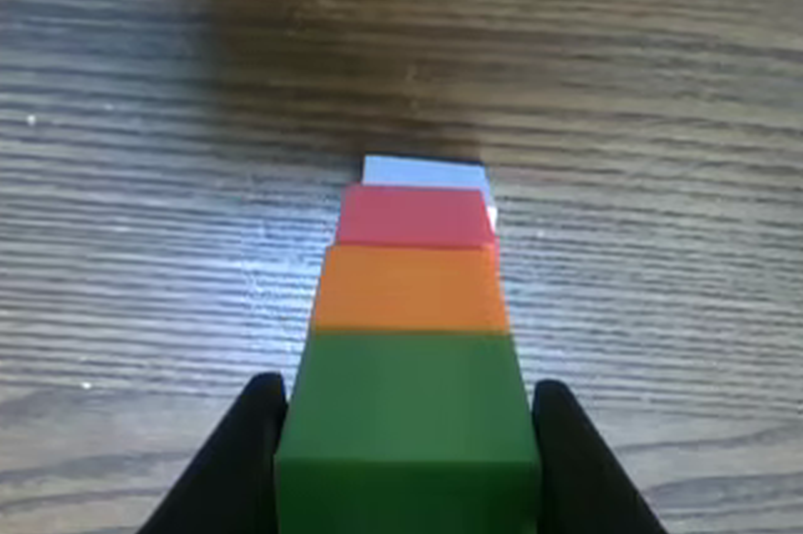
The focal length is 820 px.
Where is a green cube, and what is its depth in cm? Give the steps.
Location: (408, 450)
Edges: (277, 473), (538, 473)
Span in the image = 538 - 277 = 261 px
Physical span ≈ 2.6 cm
Depth = focal length × physical span / span in the image = 820 × 2.6 / 261 = 8.2 cm
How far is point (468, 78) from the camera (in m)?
0.173
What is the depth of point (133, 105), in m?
0.174
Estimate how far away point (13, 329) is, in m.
0.189
